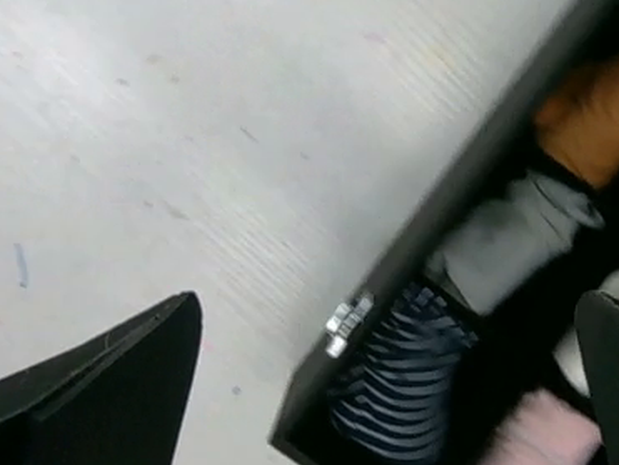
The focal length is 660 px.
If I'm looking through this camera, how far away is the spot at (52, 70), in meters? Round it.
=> Around 0.36m.
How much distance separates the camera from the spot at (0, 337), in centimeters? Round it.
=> Estimated at 39cm.
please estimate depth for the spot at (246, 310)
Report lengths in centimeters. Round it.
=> It's roughly 37cm from the lens.
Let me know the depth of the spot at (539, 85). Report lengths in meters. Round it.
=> Somewhere near 0.28m.
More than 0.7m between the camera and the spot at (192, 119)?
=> No.
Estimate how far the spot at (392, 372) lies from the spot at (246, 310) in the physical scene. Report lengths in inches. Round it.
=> They're about 4in apart.
